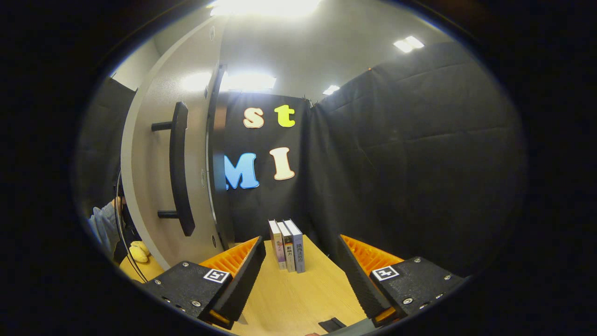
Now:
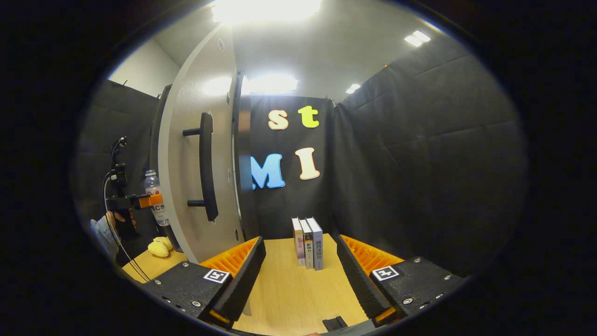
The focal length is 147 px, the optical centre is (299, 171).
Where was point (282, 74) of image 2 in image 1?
[263, 71]
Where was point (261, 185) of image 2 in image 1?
[234, 186]
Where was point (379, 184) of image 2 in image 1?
[356, 185]
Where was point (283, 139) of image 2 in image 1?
[258, 138]
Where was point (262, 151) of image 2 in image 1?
[236, 150]
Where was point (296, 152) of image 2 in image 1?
[271, 152]
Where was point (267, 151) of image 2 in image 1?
[241, 150]
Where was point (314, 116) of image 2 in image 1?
[290, 116]
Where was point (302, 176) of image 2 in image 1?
[276, 176]
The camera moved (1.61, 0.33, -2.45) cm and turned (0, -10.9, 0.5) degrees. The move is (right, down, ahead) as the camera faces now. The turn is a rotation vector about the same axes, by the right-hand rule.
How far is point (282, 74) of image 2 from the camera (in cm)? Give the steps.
In image 1: (263, 71)
Lens distortion: too large to triangulate
Depth by eye ≈ 205.5 cm
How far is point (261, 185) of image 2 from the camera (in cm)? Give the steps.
In image 1: (234, 186)
Lens distortion: small
Without the rotation = (234, 186) rotated by (0, 10.9, -0.5) degrees = (265, 185)
Parallax in x = 265 − 261 = 4 px, too small to triangulate
Depth by eye ≈ 106.7 cm
